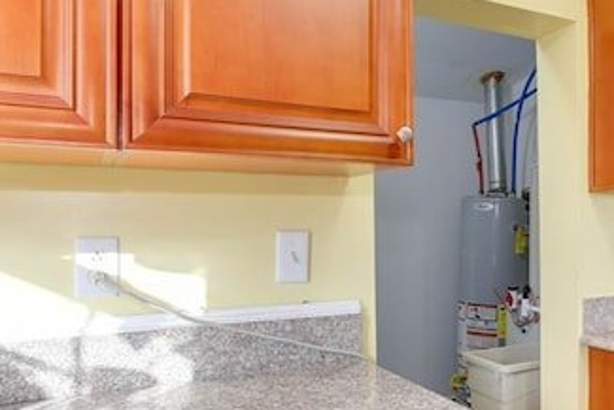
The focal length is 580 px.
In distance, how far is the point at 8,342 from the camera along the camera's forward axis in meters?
1.18

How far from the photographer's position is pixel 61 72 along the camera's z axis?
932 mm

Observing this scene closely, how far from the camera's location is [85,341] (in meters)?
1.22

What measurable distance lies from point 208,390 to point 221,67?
65 centimetres

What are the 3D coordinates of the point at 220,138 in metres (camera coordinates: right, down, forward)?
(-0.14, -0.11, 1.01)

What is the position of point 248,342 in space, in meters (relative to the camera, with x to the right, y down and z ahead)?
(-0.13, 0.31, 1.32)

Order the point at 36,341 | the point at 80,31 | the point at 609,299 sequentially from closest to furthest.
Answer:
the point at 80,31 → the point at 36,341 → the point at 609,299

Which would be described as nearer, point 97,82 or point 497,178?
point 97,82

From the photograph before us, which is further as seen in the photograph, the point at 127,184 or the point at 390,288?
the point at 390,288

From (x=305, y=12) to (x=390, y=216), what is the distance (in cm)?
264

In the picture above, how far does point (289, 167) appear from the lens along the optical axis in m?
1.23

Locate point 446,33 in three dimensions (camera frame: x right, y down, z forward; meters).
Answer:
(0.67, -0.82, 2.71)

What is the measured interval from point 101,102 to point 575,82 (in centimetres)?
143

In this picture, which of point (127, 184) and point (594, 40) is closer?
point (127, 184)

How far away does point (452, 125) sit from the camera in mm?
3779

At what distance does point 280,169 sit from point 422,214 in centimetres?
255

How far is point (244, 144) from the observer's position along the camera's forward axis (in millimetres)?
1029

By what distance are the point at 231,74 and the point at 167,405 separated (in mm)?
623

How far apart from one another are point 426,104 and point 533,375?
6.89 ft

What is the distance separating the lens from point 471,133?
3807 millimetres

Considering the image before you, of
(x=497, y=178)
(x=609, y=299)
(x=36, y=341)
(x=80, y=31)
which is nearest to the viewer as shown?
(x=80, y=31)

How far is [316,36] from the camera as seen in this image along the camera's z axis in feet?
3.52

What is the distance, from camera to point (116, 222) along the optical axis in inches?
50.3
